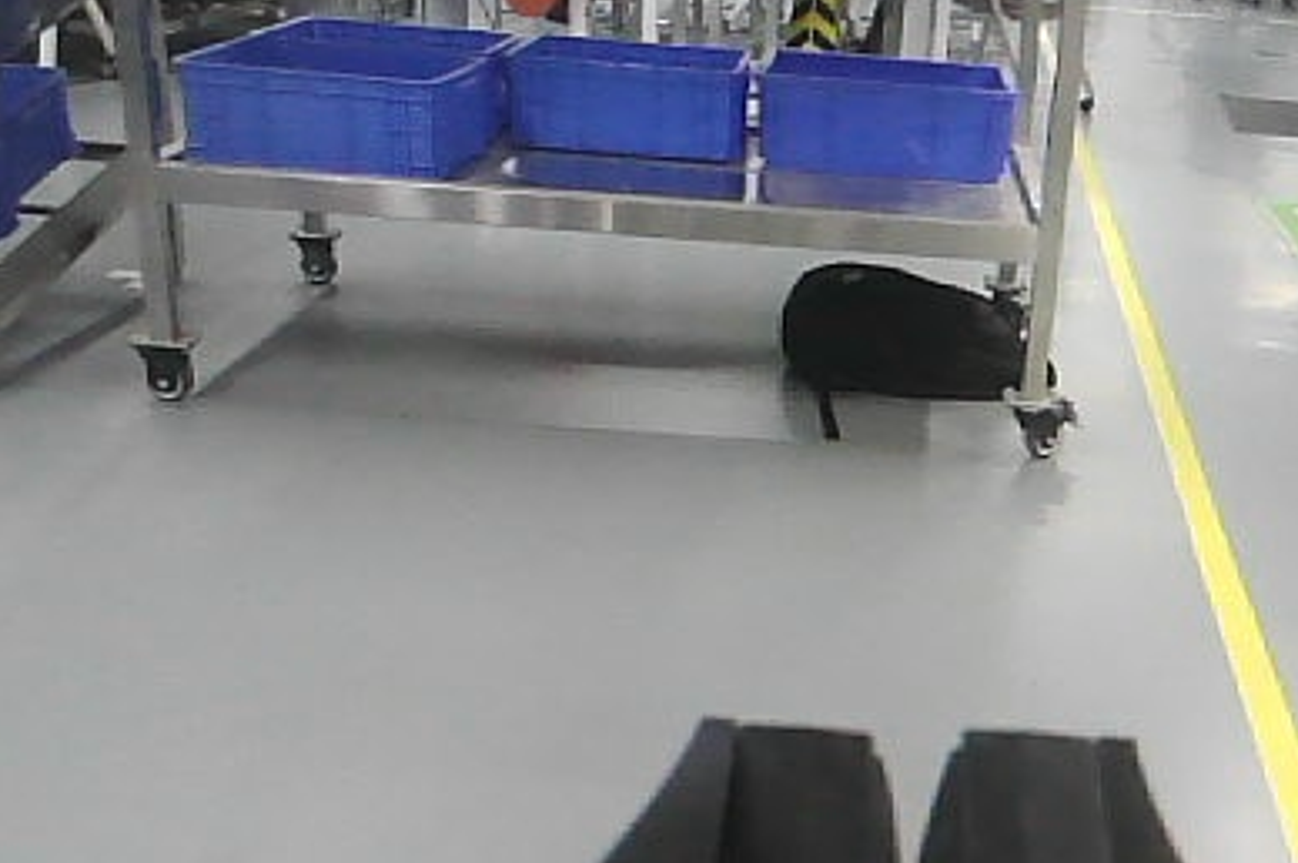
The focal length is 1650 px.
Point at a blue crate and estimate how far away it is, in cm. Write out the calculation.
Location: (319, 91)
Edges: (180, 82), (504, 109)
Span in the image = sqrt((504 - 180)^2 + (109 - 82)^2) = 325 px
True span: about 50.2 cm
Distance from the camera = focal length * true span / span in the image = 1650 * 50.2 / 325 = 254.9 cm
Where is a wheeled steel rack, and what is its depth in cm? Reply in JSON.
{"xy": [1011, 225], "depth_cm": 255.0}
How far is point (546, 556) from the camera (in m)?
2.209
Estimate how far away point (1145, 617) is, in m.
2.186
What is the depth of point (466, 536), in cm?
224.7
